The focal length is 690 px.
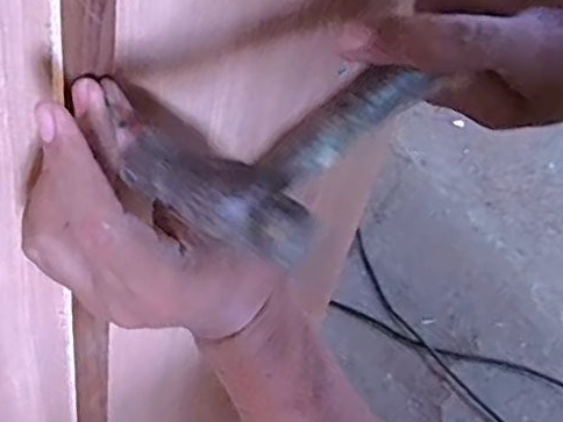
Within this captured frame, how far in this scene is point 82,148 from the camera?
0.259 m

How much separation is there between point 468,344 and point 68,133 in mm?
824

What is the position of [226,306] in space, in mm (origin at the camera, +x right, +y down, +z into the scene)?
(-27, 45, 325)

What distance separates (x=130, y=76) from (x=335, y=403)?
0.194 metres

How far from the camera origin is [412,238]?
1.116 m

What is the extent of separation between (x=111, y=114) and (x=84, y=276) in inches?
2.85

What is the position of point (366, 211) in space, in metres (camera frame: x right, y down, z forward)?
(0.132, 0.002, 1.139)

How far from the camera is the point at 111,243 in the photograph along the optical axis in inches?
10.41

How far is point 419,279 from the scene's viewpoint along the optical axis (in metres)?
1.052

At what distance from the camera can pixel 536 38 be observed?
307 mm

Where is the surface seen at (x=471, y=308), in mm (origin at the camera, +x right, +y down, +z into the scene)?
(267, 142, 1034)

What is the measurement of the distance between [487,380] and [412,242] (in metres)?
0.254

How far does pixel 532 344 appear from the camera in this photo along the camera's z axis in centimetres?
100.6

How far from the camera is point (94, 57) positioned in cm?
29.7

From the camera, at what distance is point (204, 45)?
35.0cm

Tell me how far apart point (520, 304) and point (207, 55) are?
0.837 meters

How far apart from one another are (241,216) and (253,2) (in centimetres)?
15.5

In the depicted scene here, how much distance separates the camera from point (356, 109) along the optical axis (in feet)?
0.916
